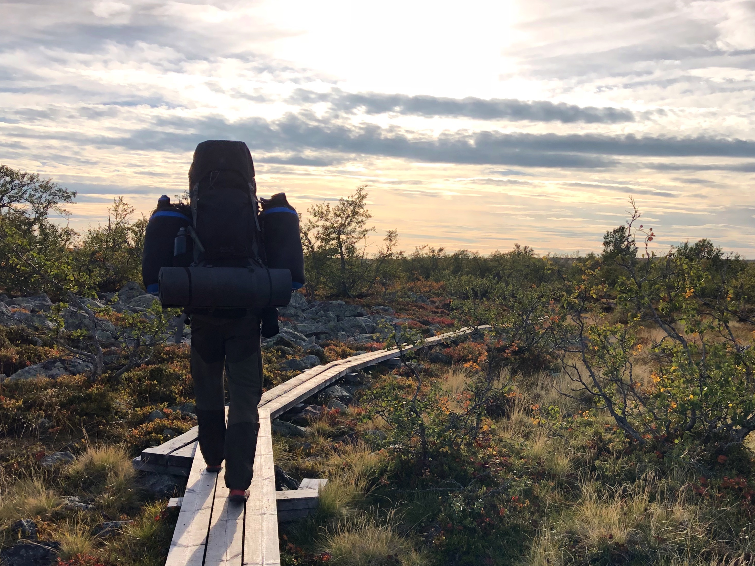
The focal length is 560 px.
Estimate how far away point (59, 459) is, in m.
5.84
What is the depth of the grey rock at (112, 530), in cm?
468.4
